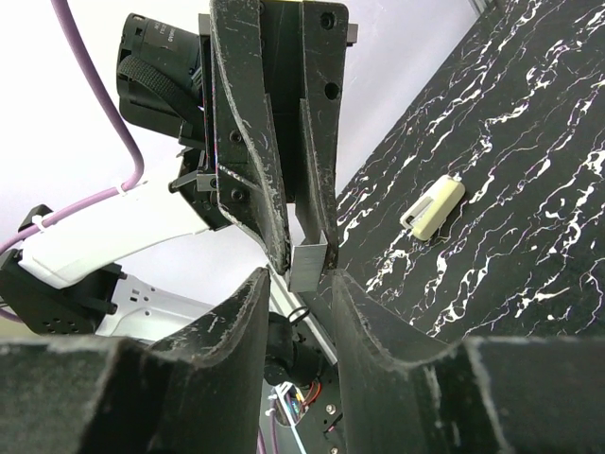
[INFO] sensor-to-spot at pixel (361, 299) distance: 108 mm
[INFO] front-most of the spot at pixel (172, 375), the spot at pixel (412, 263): The spot at pixel (172, 375)
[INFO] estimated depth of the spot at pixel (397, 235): 627 mm
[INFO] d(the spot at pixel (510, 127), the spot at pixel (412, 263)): 260 mm
